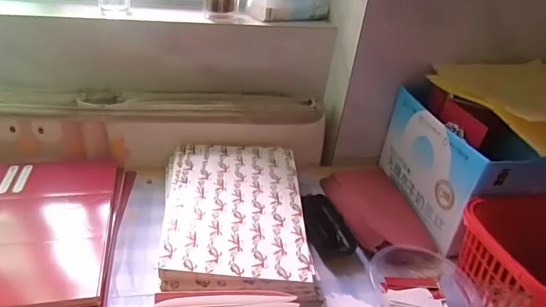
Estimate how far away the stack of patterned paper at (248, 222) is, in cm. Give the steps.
Edges: (156, 262), (313, 262)
Real size ≈ 21.8 cm
Apparent size = 313 − 156 = 157 px
Focal length ≈ 380 px
Depth = focal length × real size / apparent size = 380 × 21.8 / 157 = 52.8 cm
